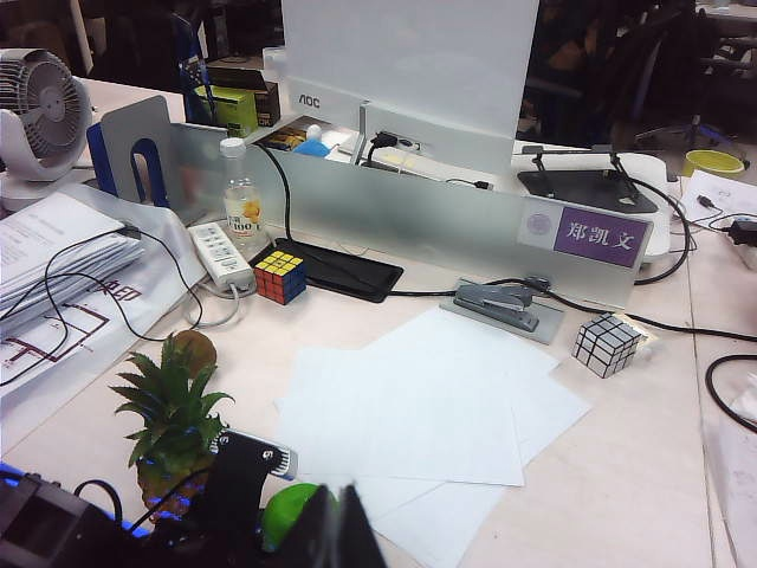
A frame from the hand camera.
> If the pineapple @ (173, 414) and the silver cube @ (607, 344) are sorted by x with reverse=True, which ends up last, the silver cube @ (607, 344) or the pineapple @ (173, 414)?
the pineapple
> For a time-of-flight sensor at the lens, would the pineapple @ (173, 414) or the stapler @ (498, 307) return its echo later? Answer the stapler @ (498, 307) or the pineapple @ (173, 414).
the stapler
